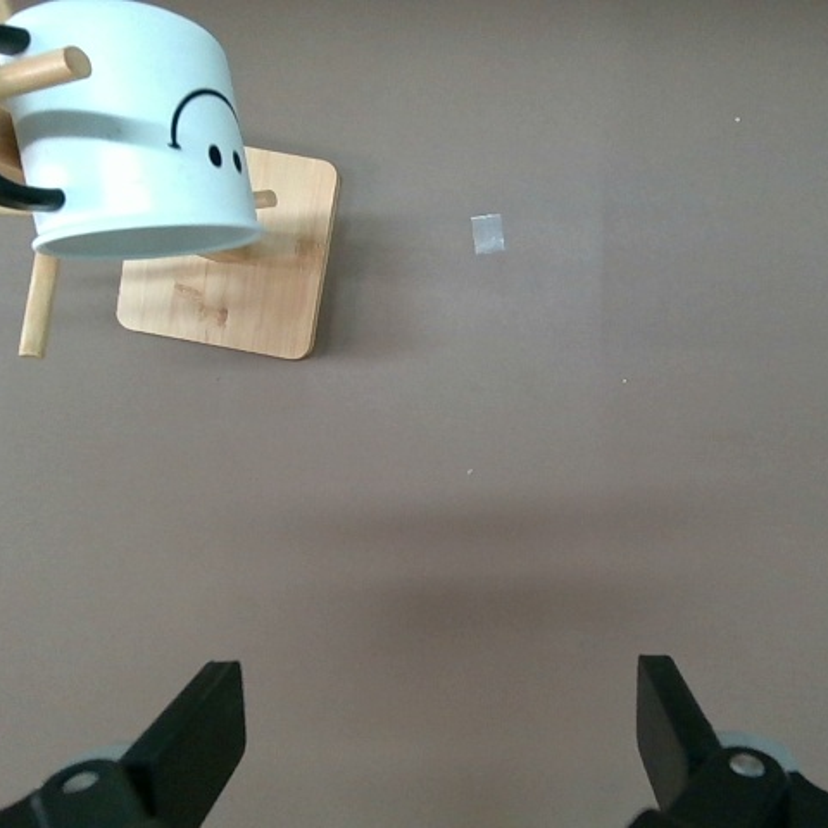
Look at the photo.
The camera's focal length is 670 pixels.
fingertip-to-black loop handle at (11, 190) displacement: 16.9 cm left, 14.1 cm up and 9.8 cm forward
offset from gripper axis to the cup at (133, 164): 13.2 cm left and 15.6 cm up
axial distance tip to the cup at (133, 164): 11.7 cm
